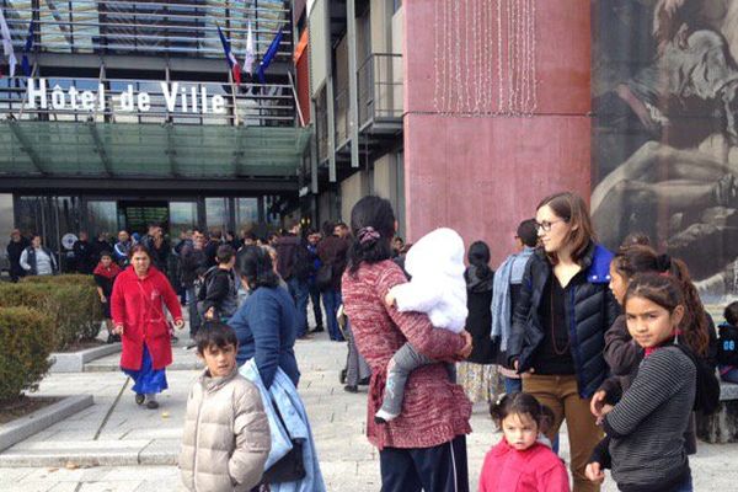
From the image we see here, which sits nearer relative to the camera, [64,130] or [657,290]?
[657,290]

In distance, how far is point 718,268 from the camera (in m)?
12.0

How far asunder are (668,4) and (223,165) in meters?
13.5

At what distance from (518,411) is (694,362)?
2.43 feet

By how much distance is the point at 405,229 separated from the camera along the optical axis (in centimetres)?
1214

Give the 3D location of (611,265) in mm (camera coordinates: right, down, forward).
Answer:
(1189, 93, 2873)

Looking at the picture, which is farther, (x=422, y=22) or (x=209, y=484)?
(x=422, y=22)

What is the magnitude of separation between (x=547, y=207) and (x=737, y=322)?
294 cm

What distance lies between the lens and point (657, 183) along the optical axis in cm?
1190

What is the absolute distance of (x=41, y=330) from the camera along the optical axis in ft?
19.4

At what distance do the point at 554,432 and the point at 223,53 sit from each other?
22.2m

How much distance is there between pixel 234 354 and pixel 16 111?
65.3ft

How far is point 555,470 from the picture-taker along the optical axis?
253 cm

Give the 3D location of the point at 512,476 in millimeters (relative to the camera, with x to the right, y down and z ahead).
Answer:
(623, 1003, 2553)

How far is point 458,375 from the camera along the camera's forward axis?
19.7ft

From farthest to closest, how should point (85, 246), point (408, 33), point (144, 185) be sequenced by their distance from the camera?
point (144, 185) > point (85, 246) > point (408, 33)

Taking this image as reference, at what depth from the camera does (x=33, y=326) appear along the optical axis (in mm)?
5812

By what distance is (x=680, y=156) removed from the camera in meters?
11.9

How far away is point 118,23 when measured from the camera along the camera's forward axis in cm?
2162

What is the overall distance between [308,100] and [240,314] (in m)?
19.0

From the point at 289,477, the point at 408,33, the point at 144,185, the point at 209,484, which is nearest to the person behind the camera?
the point at 209,484

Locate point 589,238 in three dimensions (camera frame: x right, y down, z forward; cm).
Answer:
(115, -4, 305)

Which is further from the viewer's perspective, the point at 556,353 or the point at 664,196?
the point at 664,196
